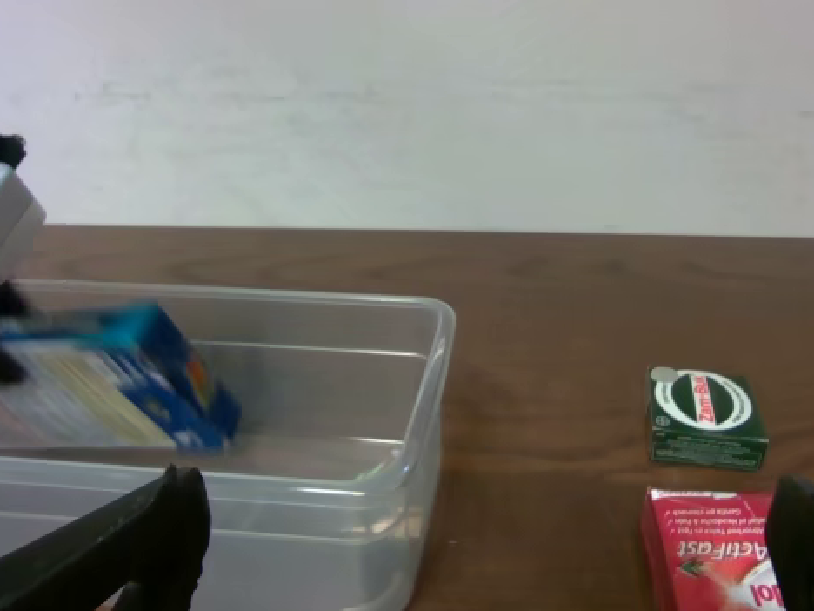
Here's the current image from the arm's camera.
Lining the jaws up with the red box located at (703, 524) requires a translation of 95 millimeters right and 117 millimeters down.
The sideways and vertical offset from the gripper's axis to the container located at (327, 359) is 89 millimeters left and 82 millimeters down.
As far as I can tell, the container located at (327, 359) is 311 millimeters from the camera.
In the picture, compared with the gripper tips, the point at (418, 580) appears lower.
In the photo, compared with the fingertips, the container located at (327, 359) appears higher.
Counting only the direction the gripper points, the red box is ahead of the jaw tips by 115 millimeters.
